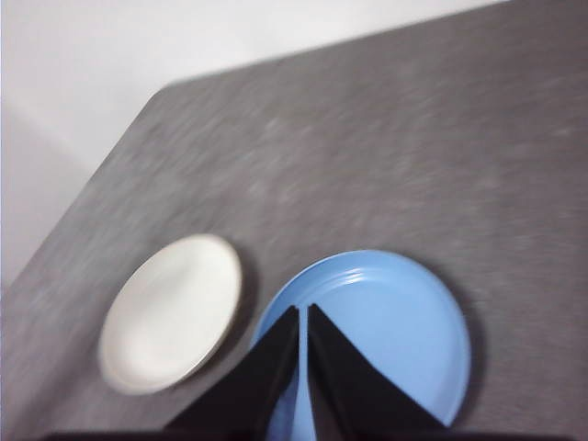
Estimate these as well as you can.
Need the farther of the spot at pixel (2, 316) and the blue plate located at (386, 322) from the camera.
The spot at pixel (2, 316)
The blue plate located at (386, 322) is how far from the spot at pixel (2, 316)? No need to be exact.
26in
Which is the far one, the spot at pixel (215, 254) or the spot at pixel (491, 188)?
The spot at pixel (215, 254)
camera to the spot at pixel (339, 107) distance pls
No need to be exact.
24in
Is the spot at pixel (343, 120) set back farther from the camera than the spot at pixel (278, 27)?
No
